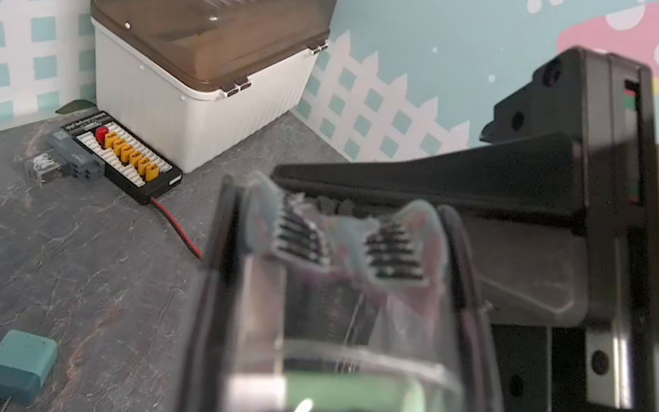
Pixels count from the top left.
**Is the teal charger seen at 16,366 more remote from the camera than the point at 147,99? Format: JSON**
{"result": false}

**camera to the point at 392,18 longer than camera to the point at 607,237? Format: JSON**
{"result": true}

**Next: the point at 351,142 or the point at 499,237, which is closer to the camera? Format: JSON**
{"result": "point at 499,237"}

